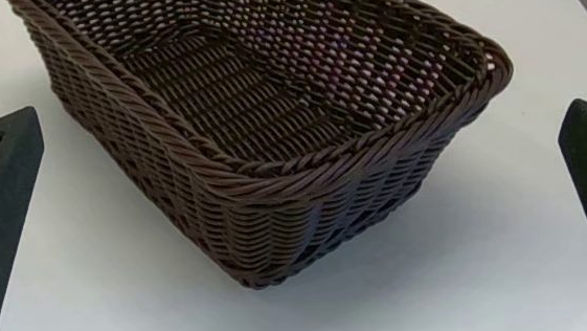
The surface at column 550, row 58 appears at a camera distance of 51 centimeters.
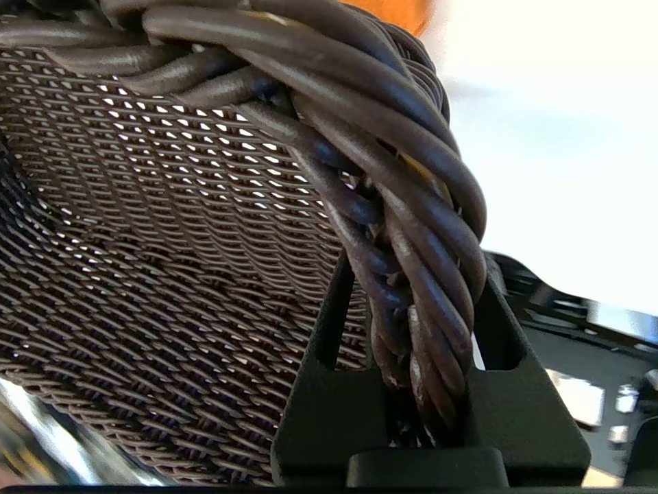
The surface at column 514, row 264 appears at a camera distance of 43 centimeters.
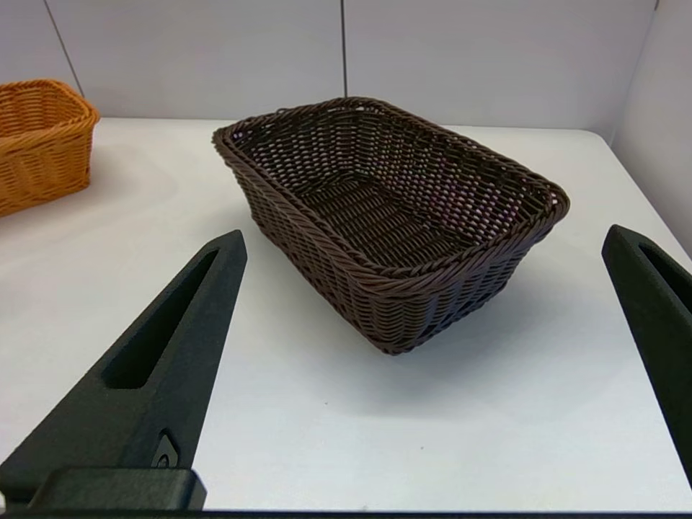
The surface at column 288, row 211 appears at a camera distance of 32 centimeters.
